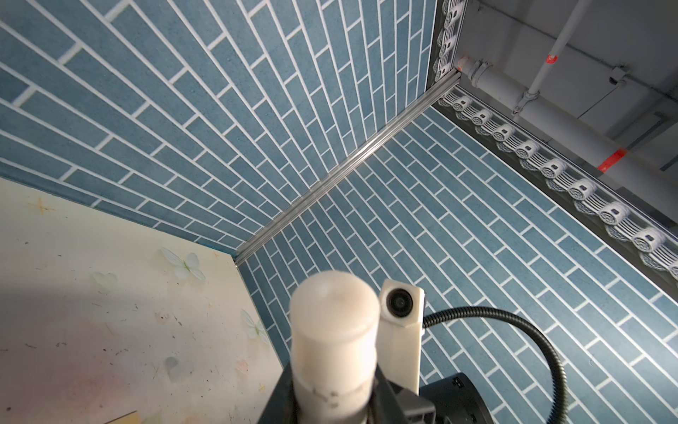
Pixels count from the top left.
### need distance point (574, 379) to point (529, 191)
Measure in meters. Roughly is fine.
About 0.42 meters

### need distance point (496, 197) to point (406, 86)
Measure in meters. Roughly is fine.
About 0.40 meters

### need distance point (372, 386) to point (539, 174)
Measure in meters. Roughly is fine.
About 0.82 meters

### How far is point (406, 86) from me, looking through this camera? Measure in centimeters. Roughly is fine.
About 72 centimeters

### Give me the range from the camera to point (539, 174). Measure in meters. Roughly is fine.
About 0.65 meters

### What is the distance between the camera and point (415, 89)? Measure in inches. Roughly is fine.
About 30 inches

